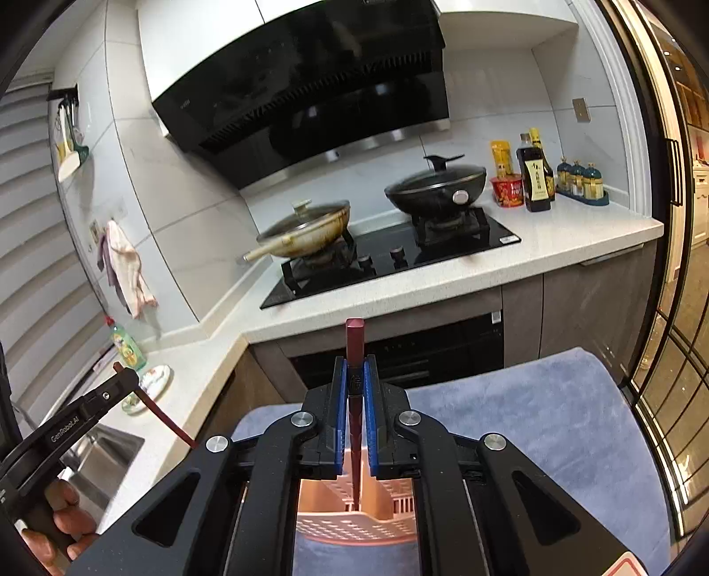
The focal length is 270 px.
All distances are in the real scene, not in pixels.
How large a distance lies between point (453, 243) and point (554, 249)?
11.26 inches

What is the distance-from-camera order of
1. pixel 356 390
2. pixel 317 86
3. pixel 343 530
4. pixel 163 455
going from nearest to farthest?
pixel 356 390, pixel 343 530, pixel 163 455, pixel 317 86

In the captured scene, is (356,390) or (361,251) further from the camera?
(361,251)

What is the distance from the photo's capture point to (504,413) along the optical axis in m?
0.322

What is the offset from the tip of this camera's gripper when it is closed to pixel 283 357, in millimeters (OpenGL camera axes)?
(-205, -132, -615)

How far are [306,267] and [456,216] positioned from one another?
1.676 ft

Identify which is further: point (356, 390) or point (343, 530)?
point (343, 530)

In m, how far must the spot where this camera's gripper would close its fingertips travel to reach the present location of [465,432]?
0.287

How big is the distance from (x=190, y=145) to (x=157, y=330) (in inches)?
25.38

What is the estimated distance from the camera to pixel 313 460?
6.6 centimetres

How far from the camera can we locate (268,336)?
693 mm

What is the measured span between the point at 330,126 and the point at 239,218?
52.6 centimetres

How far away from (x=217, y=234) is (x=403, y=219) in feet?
2.340

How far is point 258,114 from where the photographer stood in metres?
0.708

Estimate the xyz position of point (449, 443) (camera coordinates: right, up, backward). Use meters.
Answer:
(0.026, -0.041, -0.066)

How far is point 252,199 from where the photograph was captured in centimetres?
110.1

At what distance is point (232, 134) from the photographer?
765mm

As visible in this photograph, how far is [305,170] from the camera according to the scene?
38.62 inches

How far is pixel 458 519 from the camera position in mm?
42

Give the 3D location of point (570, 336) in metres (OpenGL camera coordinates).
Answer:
(0.635, -0.113, -0.625)

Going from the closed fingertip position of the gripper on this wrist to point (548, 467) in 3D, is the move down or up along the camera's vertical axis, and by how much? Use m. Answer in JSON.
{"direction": "down", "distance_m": 0.168}

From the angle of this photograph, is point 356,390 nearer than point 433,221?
Yes

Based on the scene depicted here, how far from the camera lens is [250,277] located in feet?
3.346

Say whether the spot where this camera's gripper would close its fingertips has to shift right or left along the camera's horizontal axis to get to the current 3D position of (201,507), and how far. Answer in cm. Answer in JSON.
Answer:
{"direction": "left", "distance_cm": 3.6}

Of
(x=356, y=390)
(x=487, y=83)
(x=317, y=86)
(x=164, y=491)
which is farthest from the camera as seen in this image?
(x=487, y=83)

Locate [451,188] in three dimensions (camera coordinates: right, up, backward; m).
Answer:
(0.242, 0.277, -0.628)

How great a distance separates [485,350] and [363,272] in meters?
0.397
